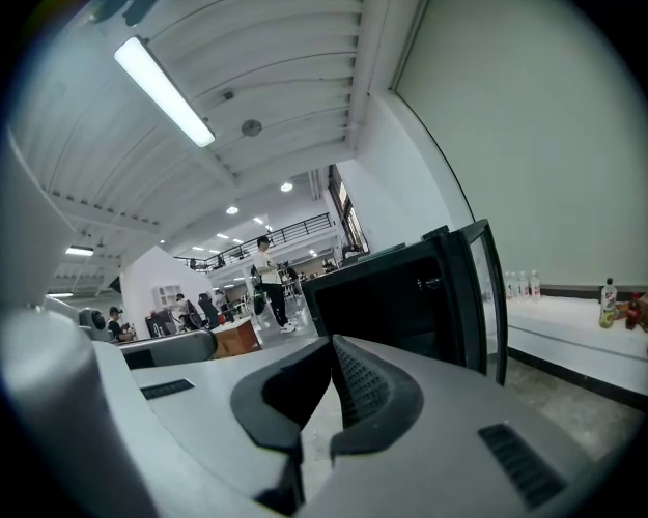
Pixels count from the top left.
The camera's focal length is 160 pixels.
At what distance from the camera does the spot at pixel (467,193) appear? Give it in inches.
38.5in
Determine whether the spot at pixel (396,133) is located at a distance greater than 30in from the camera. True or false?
true
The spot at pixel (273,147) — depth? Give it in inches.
82.7in
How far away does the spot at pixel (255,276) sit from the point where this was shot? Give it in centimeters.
255.4cm
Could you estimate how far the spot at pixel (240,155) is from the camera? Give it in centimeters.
197.3cm
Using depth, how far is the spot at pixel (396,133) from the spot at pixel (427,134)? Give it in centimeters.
32.9cm
